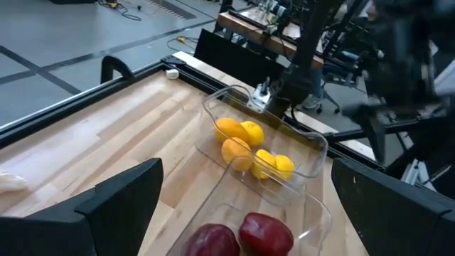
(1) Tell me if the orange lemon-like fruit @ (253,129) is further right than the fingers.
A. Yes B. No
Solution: A
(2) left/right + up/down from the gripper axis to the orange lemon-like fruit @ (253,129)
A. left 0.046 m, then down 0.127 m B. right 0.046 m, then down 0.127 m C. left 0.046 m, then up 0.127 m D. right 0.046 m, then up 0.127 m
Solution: B
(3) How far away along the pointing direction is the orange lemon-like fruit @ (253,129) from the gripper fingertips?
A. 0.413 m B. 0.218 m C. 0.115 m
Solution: A
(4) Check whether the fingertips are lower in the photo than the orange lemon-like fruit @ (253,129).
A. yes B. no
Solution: A
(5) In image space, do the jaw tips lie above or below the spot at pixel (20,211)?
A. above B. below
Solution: A
